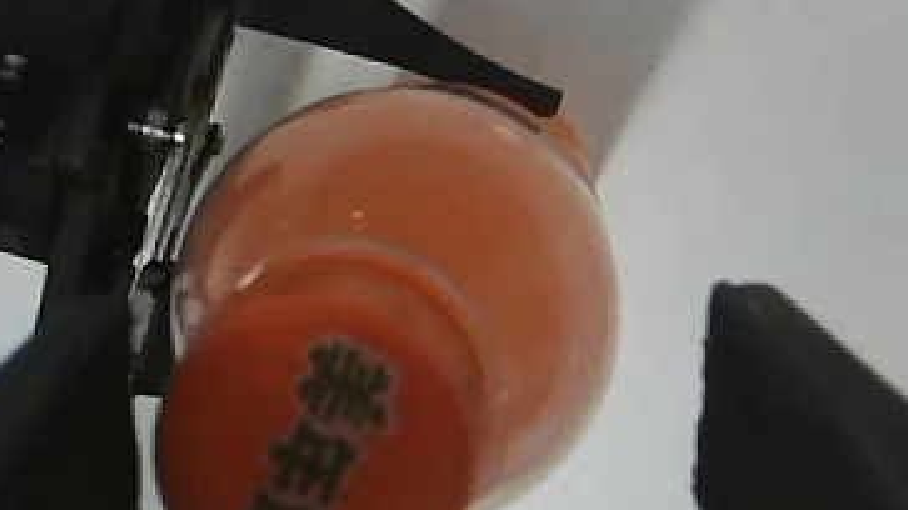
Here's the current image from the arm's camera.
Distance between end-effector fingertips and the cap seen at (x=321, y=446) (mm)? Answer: 20 mm
